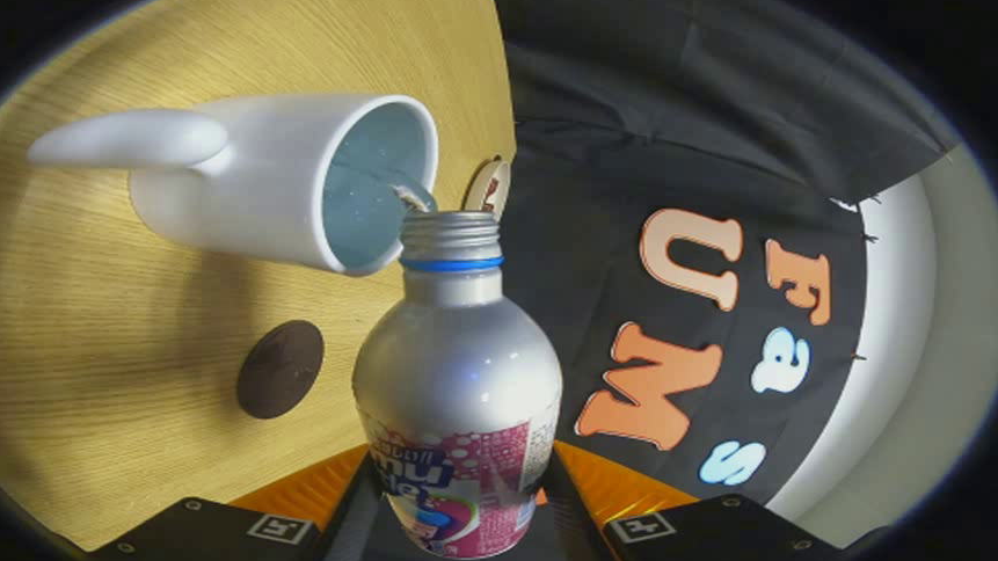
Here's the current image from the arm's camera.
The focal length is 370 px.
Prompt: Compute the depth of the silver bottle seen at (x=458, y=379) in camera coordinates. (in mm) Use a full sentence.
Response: In this image, the depth of the silver bottle seen at (x=458, y=379) is roughly 95 millimeters.

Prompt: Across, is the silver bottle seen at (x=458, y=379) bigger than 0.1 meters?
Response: No.

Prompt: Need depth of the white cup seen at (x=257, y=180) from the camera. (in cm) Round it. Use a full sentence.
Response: From where the picture was taken, the white cup seen at (x=257, y=180) is about 9 centimeters away.

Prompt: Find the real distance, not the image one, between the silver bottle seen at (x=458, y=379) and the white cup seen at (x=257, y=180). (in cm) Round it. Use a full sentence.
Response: The straight-line distance between the silver bottle seen at (x=458, y=379) and the white cup seen at (x=257, y=180) is 8 centimeters.

